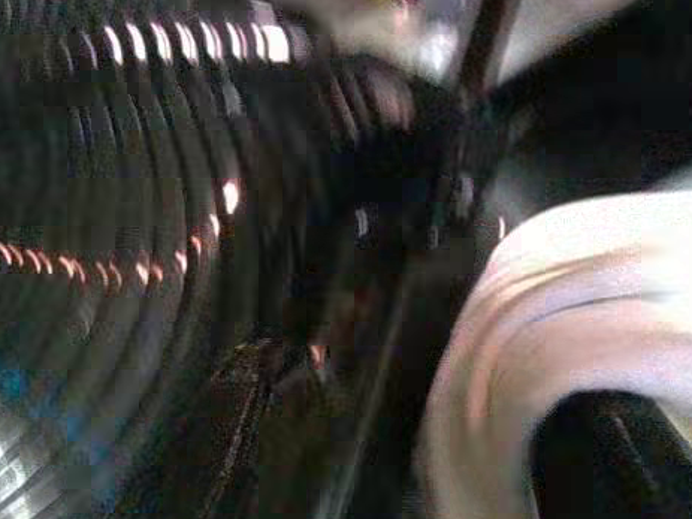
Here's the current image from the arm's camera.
(1) Give the depth of the spot at <631, 485> relative to the camera.
Solution: approx. 0.065 m
(2) Can you estimate how far the spot at <631, 485> is from the spot at <523, 380>?
Solution: approx. 0.020 m
(3) How far is the spot at <523, 380> from me, looking through this camera?
Solution: approx. 0.081 m
(4) What depth does the camera see the spot at <629, 441> at?
Solution: approx. 0.068 m
(5) What's the depth to the spot at <561, 293>?
Solution: approx. 0.083 m
(6) Using depth, how far is the spot at <580, 272> from the spot at <641, 404>?
Solution: approx. 0.020 m
(7) How far back from the lens is the spot at <580, 272>?
Solution: approx. 0.085 m
(8) camera to the spot at <677, 275> distance pls
Solution: approx. 0.081 m
